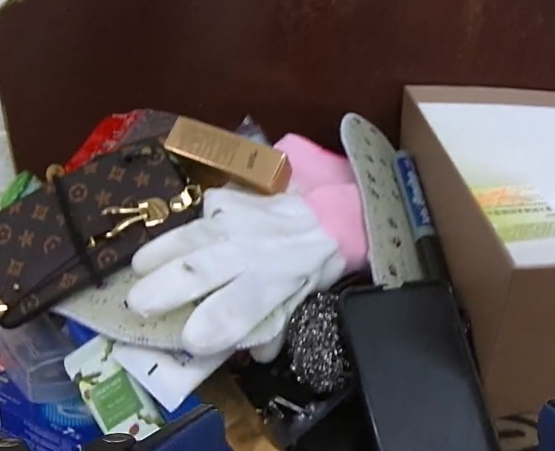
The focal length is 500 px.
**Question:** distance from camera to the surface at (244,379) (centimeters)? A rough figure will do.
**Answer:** 28 centimeters.

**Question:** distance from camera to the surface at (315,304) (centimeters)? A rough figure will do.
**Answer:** 27 centimeters.

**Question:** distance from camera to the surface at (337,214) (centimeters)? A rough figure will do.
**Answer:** 31 centimeters.

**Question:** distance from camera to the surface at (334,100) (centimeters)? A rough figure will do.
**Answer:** 44 centimeters.

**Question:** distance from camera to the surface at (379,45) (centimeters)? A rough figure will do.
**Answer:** 42 centimeters.

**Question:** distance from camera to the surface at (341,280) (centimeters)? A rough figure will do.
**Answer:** 29 centimeters.

